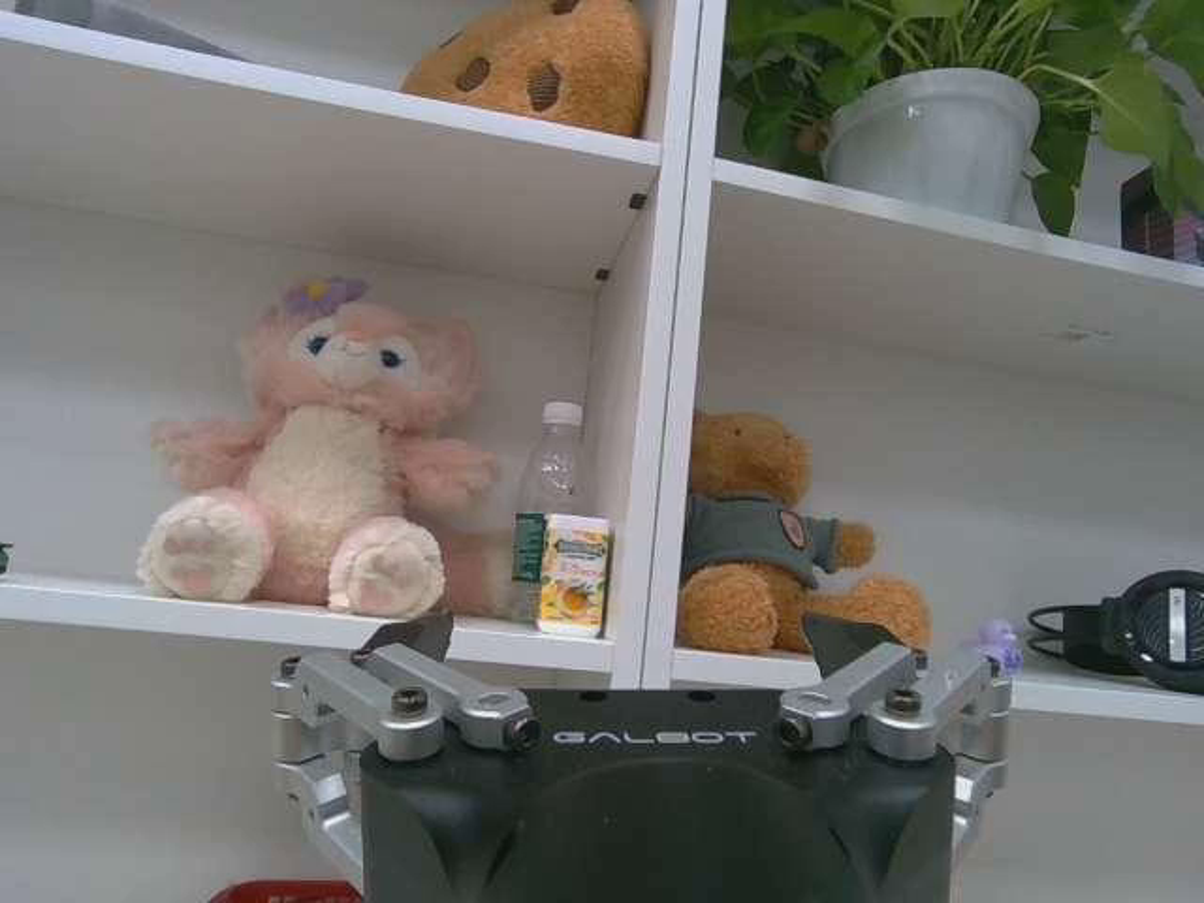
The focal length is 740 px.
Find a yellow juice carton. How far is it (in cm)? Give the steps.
Pixel: (574, 540)
Edges: (543, 572), (606, 578)
Size in pixels = √((606 − 543)² + (578 − 572)²) = 63 px
Physical size ≈ 4.2 cm
Depth = focal length × physical size / size in pixels = 740 × 4.2 / 63 = 49.3 cm
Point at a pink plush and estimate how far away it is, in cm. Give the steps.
Pixel: (311, 490)
Edges: (158, 428), (494, 459)
Size in pixels = √((494 − 158)² + (459 − 428)²) = 337 px
Physical size ≈ 24.3 cm
Depth = focal length × physical size / size in pixels = 740 × 24.3 / 337 = 53.4 cm
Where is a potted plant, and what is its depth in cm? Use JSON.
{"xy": [922, 102], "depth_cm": 58.8}
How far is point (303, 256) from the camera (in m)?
0.690
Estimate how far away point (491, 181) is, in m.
0.549
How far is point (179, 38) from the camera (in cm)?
52.6
